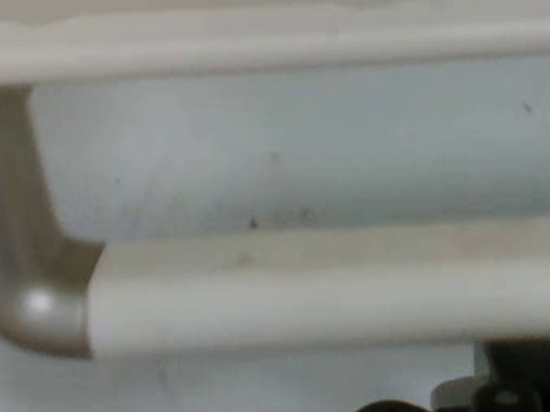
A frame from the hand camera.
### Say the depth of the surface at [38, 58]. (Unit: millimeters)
Around 129 mm.

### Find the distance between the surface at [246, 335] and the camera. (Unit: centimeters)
Around 14.9 cm.

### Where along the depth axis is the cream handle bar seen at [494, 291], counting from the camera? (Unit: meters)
Around 0.142 m.

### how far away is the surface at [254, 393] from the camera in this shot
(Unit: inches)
Around 10.2 in.

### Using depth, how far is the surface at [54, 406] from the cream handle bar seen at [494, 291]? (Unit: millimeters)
Around 159 mm.

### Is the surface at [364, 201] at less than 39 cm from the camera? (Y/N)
Y.

